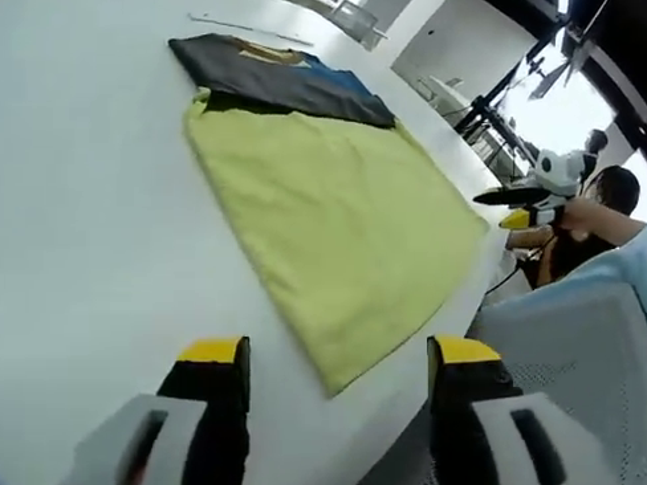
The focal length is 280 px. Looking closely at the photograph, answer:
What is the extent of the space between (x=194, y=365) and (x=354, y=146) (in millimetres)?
274

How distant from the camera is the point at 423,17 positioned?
3240 millimetres

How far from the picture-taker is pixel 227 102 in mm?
224

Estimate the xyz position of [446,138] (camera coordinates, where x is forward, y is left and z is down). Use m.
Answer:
(0.602, -0.299, -0.251)

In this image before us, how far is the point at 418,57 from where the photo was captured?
13.398ft

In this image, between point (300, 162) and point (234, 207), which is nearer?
point (234, 207)

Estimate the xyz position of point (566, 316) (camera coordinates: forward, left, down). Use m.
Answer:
(0.175, -0.218, 0.073)

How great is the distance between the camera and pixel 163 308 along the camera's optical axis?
11.4cm

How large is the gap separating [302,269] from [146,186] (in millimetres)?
110

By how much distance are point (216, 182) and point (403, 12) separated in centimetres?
459.6

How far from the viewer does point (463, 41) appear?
11.412 feet

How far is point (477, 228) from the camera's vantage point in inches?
14.54

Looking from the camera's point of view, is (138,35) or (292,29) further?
(292,29)

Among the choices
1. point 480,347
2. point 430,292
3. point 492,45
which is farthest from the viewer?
point 492,45

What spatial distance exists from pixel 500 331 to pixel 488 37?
5309 mm

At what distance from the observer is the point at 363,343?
16.2cm

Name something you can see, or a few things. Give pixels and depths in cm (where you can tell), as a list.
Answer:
- dark folded garment (283, 76): 31.1 cm
- yellow-green template (329, 221): 20.7 cm
- white table (44, 202)

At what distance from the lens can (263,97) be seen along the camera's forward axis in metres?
0.245
